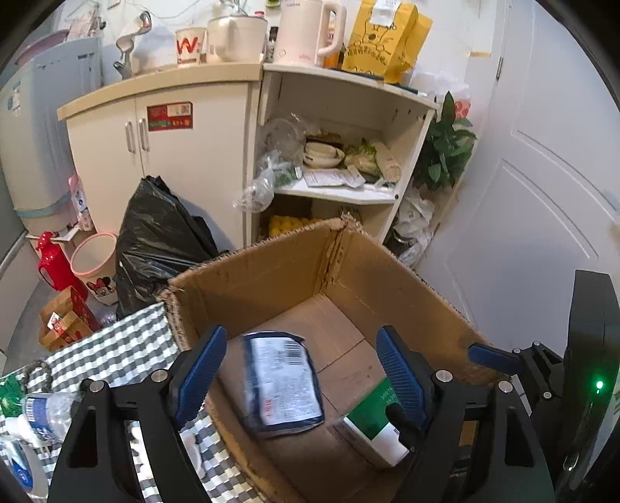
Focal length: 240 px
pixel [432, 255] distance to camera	39in
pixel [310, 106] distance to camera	31in
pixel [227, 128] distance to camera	20in
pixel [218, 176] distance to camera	24in
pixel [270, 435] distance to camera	8in
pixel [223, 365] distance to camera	11in
